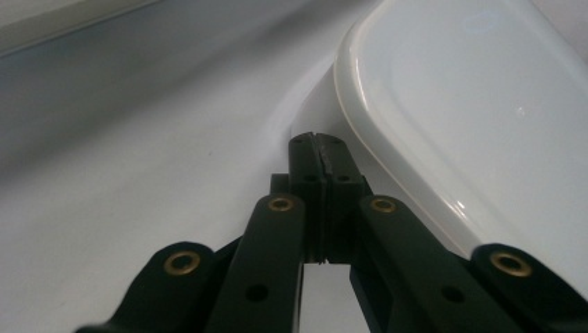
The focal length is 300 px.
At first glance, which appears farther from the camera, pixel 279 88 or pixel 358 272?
pixel 279 88

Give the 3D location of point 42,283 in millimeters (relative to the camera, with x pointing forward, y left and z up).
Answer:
(96, 81, -38)

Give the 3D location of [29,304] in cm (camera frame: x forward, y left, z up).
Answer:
(9.4, 8.3, -4.3)

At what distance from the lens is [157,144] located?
0.121 meters

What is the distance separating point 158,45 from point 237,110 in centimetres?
4.5

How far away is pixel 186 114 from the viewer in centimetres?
12.9

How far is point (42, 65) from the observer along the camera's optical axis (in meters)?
0.113

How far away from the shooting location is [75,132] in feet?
0.365

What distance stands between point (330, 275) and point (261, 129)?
7.2 cm

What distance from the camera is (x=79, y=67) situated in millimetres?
118

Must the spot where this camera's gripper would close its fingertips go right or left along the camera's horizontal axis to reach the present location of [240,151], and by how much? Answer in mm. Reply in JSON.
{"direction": "left", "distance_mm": 28}

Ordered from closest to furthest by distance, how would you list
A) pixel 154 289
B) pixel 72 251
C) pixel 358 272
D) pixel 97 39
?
1. pixel 154 289
2. pixel 358 272
3. pixel 72 251
4. pixel 97 39

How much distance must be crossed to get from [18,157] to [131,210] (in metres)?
0.040

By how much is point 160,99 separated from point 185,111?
0.44 inches

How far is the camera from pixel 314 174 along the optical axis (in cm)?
8.9

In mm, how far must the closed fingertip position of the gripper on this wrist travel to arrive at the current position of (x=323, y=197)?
27

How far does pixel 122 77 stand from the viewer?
0.123 meters

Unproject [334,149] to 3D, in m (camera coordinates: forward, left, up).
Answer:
(0.108, -0.015, 0.006)

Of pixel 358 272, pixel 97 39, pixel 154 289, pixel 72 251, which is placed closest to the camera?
pixel 154 289

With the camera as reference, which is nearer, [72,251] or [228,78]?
[72,251]

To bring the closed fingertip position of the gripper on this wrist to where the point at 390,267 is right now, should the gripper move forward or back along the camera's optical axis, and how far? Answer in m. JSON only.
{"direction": "back", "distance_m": 0.048}

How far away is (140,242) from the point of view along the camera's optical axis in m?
0.109

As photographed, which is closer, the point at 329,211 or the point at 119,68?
the point at 329,211

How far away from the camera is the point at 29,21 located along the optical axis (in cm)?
10.5

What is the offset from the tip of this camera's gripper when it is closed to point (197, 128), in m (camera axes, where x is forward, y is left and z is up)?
(0.021, 0.046, 0.012)

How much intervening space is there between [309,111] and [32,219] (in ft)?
0.385
